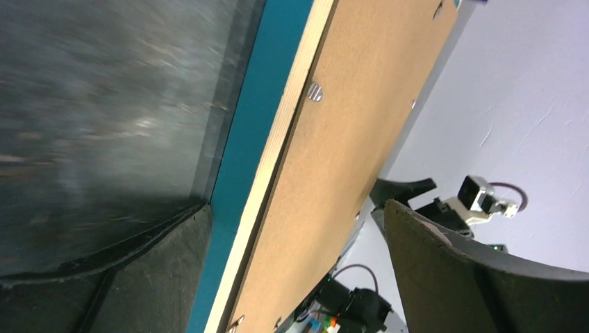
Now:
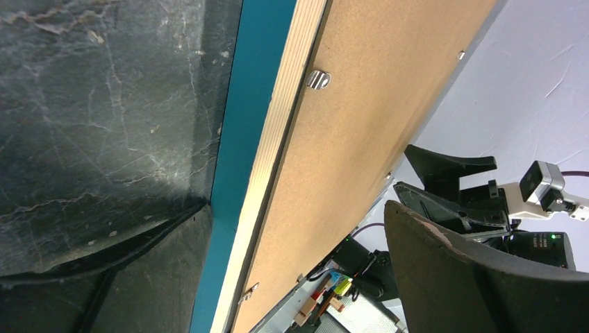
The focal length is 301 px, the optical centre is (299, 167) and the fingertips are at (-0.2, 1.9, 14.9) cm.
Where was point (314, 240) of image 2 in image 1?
[294, 274]
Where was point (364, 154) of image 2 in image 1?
[341, 183]
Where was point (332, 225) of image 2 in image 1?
[311, 260]
